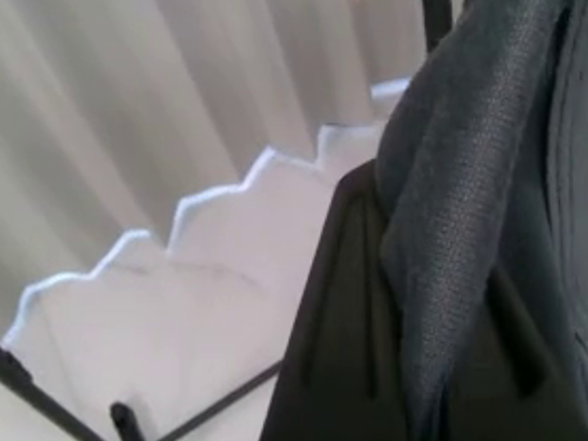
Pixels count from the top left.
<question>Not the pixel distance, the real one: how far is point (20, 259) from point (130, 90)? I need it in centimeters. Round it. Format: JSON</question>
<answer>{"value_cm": 47}</answer>
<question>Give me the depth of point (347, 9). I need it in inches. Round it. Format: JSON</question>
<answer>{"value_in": 59}</answer>
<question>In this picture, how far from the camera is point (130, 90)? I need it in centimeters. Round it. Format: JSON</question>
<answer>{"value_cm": 142}</answer>
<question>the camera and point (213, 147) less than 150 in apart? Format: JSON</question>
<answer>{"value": true}</answer>
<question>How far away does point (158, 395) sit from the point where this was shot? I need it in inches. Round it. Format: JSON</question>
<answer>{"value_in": 56}</answer>
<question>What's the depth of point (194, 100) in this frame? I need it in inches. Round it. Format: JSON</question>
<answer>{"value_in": 59}</answer>
